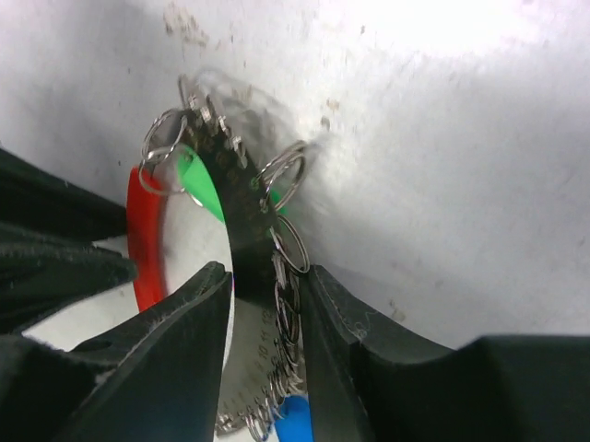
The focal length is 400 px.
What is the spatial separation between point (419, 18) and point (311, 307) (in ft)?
0.293

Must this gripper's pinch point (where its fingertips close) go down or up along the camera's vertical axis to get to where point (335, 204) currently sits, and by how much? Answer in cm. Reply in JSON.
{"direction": "up", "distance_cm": 2.4}

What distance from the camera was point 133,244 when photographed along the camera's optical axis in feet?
0.583

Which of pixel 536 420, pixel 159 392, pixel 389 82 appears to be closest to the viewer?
pixel 536 420

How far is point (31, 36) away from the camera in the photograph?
17.6 cm

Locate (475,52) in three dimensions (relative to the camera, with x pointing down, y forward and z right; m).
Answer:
(-0.046, 0.113, 0.050)

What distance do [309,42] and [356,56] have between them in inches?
0.64

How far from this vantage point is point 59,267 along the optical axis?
0.137 m

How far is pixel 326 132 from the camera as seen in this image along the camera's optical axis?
135 millimetres

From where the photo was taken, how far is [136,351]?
63 mm

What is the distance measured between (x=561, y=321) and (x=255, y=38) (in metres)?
0.131

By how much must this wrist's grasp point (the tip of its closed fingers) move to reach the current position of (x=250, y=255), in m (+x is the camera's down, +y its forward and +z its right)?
(-0.006, -0.008, -0.004)

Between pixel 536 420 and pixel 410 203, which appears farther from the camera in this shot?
pixel 410 203

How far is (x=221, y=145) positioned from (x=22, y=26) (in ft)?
0.415

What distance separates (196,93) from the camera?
14.9 cm

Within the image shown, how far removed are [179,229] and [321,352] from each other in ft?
0.315

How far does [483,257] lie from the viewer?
0.126 m

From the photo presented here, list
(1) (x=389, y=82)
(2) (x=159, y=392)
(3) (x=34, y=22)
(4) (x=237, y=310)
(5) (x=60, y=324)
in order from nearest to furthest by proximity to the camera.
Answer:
1. (2) (x=159, y=392)
2. (1) (x=389, y=82)
3. (4) (x=237, y=310)
4. (3) (x=34, y=22)
5. (5) (x=60, y=324)

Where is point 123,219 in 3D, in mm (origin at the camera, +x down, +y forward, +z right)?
(-1, 176, -77)

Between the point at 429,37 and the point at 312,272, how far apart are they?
7.7 centimetres

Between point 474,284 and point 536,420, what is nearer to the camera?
point 536,420

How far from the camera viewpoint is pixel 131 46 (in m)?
0.156

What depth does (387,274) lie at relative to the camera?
0.140 metres

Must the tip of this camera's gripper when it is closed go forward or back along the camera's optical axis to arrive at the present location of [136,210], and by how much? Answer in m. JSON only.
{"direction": "forward", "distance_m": 0.023}

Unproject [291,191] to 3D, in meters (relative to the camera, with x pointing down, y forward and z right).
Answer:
(-0.010, 0.144, -0.001)

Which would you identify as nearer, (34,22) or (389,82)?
(389,82)

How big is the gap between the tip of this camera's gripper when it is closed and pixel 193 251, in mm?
41
